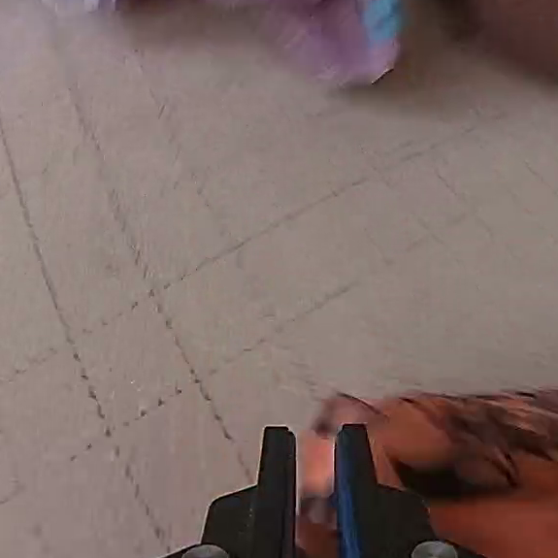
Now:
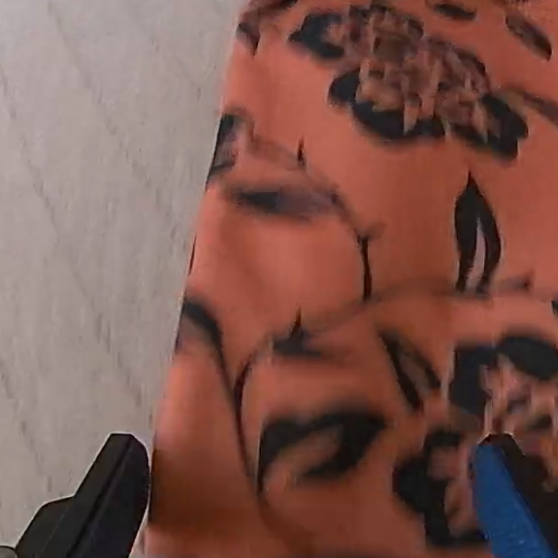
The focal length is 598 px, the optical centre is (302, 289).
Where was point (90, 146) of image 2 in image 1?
out of view
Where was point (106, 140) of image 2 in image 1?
out of view
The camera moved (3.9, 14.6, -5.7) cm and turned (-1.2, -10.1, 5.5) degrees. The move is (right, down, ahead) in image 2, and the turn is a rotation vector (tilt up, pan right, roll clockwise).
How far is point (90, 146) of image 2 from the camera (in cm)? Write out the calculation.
Same point in image 1: out of view, so can't triangulate
Depth ~ 20.7 cm
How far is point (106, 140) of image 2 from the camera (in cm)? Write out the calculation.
Same point in image 1: out of view, so can't triangulate
Depth ~ 20.8 cm
